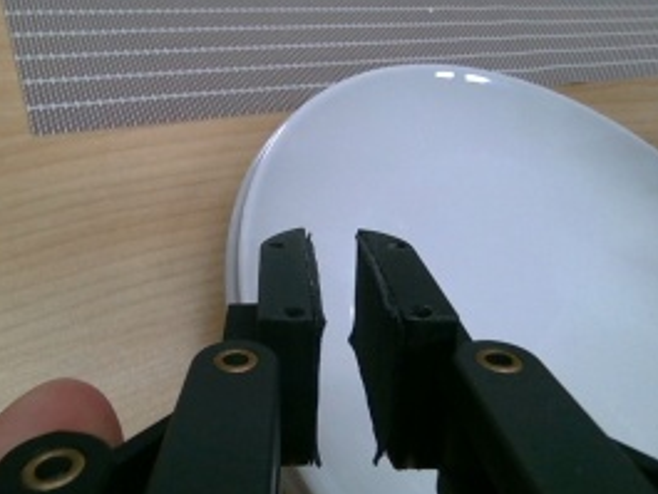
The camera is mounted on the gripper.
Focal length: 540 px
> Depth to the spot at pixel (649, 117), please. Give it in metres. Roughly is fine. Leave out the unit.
0.30
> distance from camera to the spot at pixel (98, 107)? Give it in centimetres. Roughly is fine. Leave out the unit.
18
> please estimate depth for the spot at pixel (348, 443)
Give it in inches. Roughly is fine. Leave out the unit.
5
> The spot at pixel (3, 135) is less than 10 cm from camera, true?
No.
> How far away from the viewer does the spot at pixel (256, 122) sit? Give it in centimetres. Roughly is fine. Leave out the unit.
21
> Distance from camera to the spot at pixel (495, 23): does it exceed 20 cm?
Yes.
